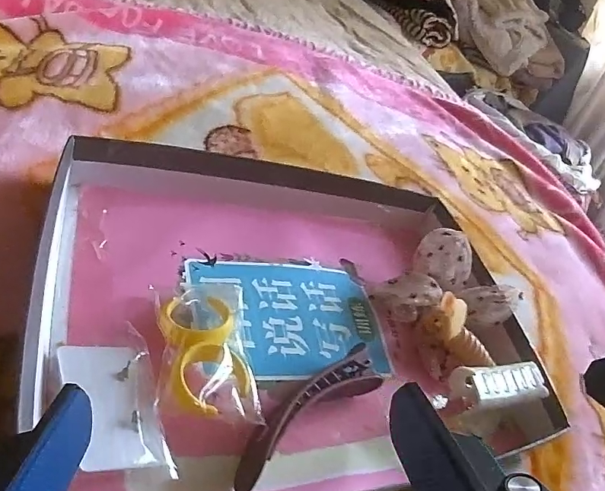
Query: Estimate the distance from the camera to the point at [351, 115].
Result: about 56.9 centimeters
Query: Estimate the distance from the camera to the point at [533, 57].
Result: about 160.4 centimeters
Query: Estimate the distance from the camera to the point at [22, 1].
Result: about 44.5 centimeters
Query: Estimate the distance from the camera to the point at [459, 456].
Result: about 8.6 centimeters
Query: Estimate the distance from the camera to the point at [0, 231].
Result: about 23.3 centimeters
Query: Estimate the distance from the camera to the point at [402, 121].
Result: about 63.7 centimeters
